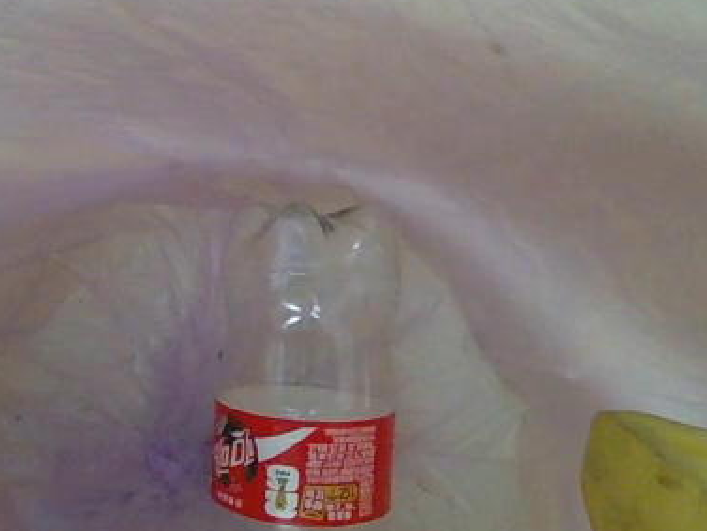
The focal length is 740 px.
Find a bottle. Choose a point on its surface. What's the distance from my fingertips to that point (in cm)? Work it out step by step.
Where the fingertips would meet: at (278, 456), depth ≈ 9.3 cm
Bottle: at (303, 430), depth ≈ 22.0 cm
Ahead = object depth - fingertip depth = 22.0 - 9.3 = 12.7 cm
Right of the fingertips ≈ 1.0 cm
Down from the fingertips ≈ 4.2 cm
Total distance = √(ahead² + right² + down²) = √(12.7² + 1.0² + 4.2²) = 13.4 cm
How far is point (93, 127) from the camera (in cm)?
17.6
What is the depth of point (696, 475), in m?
0.071
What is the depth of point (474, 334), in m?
0.256
